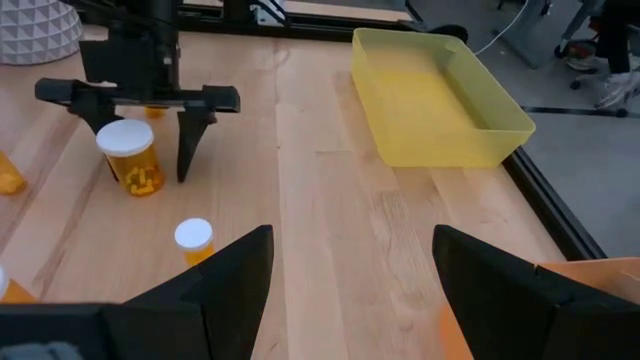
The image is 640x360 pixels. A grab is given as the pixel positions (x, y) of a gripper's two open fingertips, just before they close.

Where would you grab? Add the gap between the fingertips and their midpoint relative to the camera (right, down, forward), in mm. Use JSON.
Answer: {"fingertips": [[168, 263], [229, 242]], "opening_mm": 48, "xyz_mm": [-97, 57, 259]}

